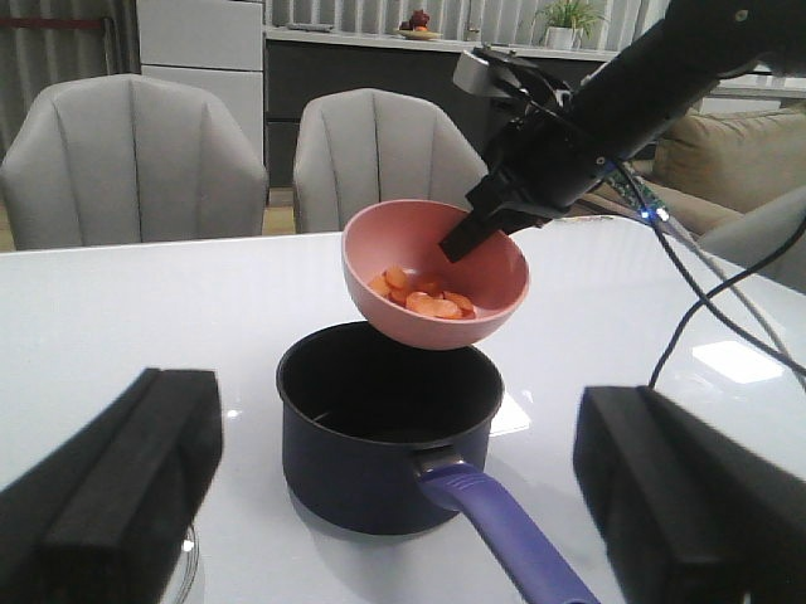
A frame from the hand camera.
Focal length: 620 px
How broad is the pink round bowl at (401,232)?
4.9 in
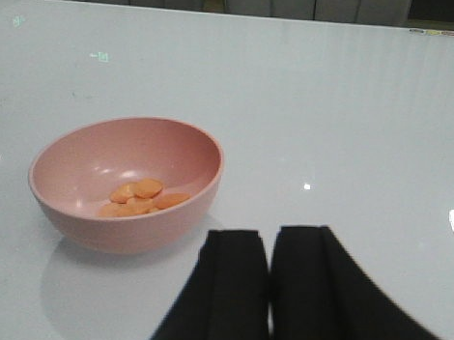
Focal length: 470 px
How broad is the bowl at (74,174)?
4.9 in
